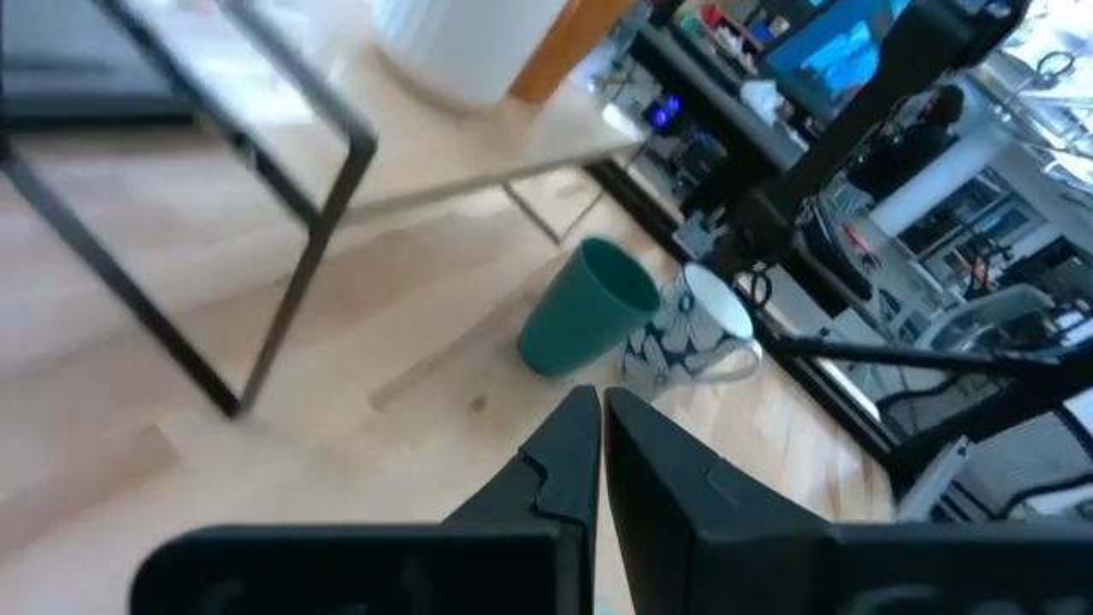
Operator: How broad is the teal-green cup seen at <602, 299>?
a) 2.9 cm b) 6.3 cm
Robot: b) 6.3 cm
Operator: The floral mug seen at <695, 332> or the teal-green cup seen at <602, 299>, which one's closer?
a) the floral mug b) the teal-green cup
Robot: b) the teal-green cup
